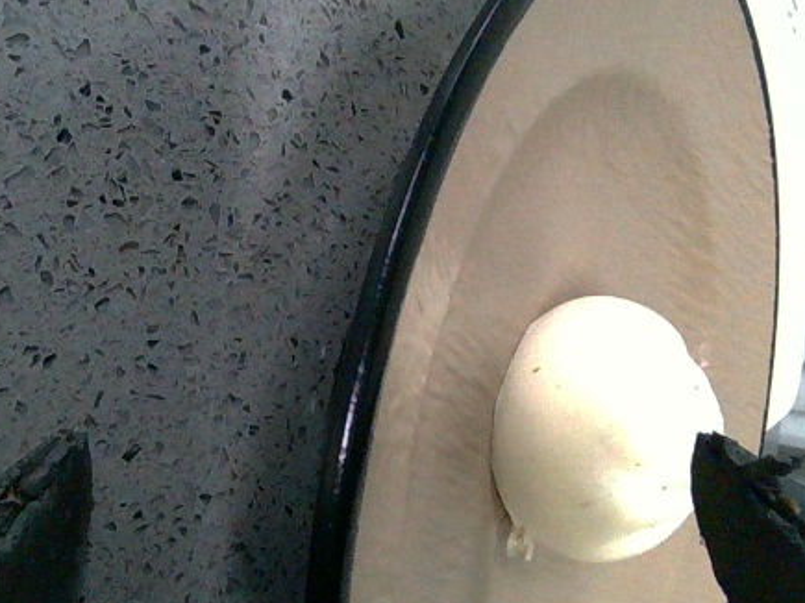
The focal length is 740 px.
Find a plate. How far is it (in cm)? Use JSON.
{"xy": [448, 446], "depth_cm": 14.9}
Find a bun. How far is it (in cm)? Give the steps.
Location: (598, 431)
Endpoints: (597, 563), (616, 297)
Size in pixels = √((616 - 597)² + (563 - 297)²) = 267 px
Physical size ≈ 5.5 cm
Depth = focal length · physical size / size in pixels = 740 · 5.5 / 267 = 15.2 cm
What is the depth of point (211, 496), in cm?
13.2
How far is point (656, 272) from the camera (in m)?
0.212
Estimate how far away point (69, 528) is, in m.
0.090
